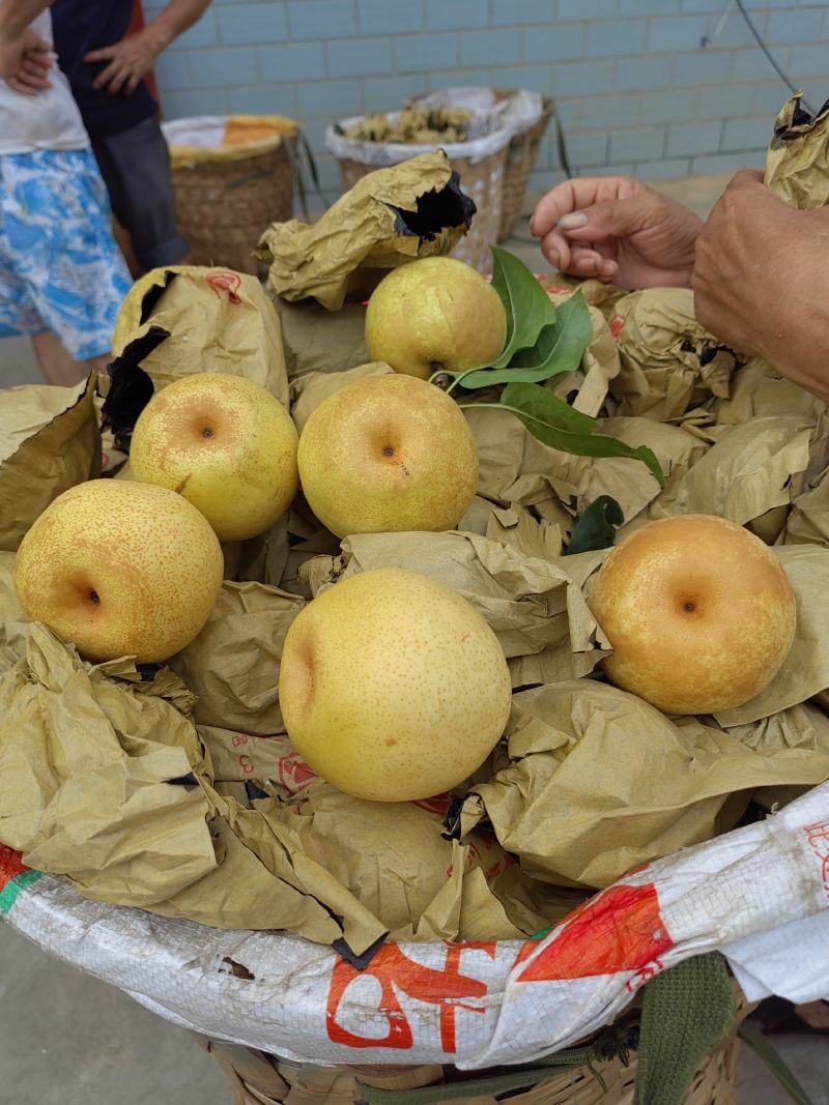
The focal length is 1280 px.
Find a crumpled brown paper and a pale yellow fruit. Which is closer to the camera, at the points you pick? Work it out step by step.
Crumpled brown paper: pixel (494, 590), depth ~ 54.9 cm
Pale yellow fruit: pixel (393, 686), depth ~ 48.4 cm
Depths: 48.4 < 54.9
Answer: pale yellow fruit
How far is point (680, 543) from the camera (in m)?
0.53
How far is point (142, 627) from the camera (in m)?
0.53
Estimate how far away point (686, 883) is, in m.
0.46
